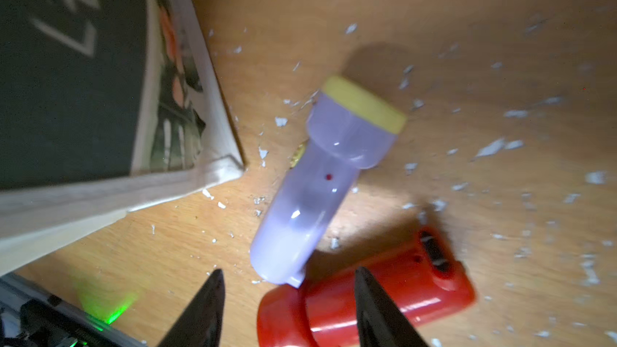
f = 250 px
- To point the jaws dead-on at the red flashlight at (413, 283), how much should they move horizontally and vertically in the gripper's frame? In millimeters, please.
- right by 61 mm and down by 25 mm
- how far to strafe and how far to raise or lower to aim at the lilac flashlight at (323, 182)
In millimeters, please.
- right by 17 mm and up by 16 mm
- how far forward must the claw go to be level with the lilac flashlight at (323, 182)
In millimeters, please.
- 41 mm
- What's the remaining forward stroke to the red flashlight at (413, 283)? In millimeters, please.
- 19 mm
